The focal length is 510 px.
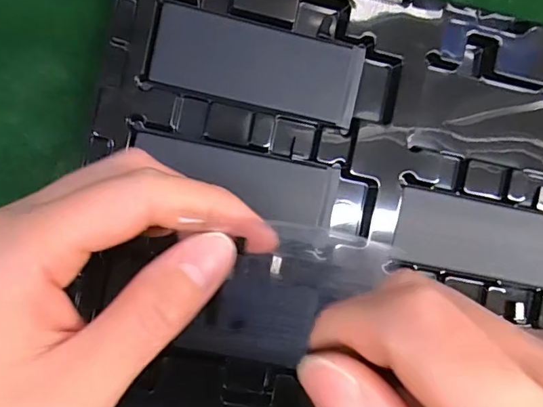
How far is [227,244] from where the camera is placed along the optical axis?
150mm

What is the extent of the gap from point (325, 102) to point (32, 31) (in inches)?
5.60

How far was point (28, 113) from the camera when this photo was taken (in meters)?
0.24

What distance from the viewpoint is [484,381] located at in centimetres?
10.5

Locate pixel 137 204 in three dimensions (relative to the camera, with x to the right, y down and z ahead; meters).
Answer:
(-0.037, 0.000, 0.140)

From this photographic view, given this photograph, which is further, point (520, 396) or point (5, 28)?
point (5, 28)

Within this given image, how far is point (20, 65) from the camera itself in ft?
0.77

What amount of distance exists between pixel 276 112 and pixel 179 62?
5.0 cm

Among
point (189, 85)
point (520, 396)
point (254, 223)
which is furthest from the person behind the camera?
point (189, 85)

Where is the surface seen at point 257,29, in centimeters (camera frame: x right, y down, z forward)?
(-0.7, -8.1, 23.4)

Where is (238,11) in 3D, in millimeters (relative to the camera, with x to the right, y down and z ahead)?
(-15, -89, 232)

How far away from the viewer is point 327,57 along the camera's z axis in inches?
9.35

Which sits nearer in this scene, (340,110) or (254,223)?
(254,223)

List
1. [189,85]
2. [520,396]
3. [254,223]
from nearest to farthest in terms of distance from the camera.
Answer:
[520,396] → [254,223] → [189,85]

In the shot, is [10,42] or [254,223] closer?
[254,223]

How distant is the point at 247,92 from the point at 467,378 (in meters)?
0.17

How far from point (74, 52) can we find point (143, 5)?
0.143ft

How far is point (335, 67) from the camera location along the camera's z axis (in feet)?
0.78

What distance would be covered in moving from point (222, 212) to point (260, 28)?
0.12 m

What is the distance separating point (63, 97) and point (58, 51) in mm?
22

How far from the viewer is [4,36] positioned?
23.4 centimetres

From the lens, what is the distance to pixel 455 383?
0.11 metres

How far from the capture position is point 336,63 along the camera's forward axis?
0.24 m
